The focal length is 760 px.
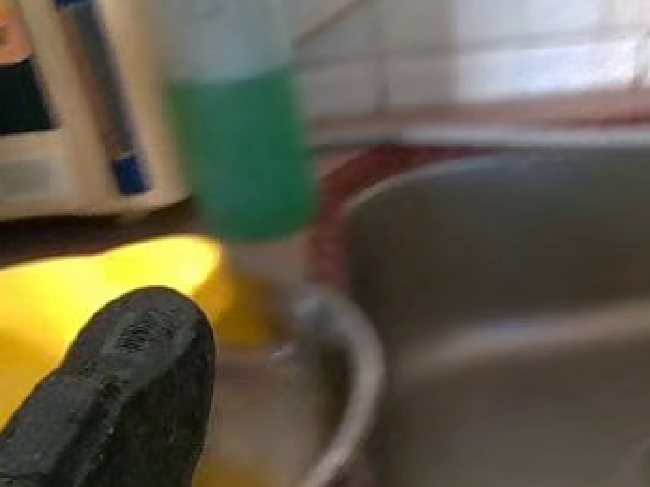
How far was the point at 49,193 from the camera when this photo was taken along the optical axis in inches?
14.52

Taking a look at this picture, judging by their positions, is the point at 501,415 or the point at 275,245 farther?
the point at 501,415

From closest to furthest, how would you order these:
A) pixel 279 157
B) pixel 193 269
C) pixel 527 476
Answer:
pixel 193 269, pixel 279 157, pixel 527 476

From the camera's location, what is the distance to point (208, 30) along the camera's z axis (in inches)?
12.98

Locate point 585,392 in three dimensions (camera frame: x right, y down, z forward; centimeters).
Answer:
(16.8, 9.6, 46.0)

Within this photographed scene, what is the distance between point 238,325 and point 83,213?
0.164 meters

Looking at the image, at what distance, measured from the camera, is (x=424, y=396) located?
460 mm

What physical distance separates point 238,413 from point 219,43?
0.166 m

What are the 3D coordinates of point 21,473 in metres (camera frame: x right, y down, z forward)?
(-0.025, 0.019, 0.064)

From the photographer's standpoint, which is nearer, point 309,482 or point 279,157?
point 309,482

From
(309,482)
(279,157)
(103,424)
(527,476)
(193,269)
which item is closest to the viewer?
(103,424)

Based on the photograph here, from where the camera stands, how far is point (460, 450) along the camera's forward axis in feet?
1.417

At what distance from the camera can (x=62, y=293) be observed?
246 millimetres

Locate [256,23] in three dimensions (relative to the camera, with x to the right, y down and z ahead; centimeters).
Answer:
(-2.9, -9.5, 33.4)

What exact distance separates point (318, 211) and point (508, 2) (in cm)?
21.7

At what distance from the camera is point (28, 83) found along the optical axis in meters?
0.346

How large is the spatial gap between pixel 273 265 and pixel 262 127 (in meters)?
0.063

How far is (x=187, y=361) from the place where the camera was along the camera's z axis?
0.089 metres

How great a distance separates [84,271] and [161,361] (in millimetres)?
172

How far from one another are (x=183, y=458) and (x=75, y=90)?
0.290 metres

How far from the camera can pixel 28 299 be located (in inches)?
9.68

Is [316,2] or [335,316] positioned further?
[316,2]

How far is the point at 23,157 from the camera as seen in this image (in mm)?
361
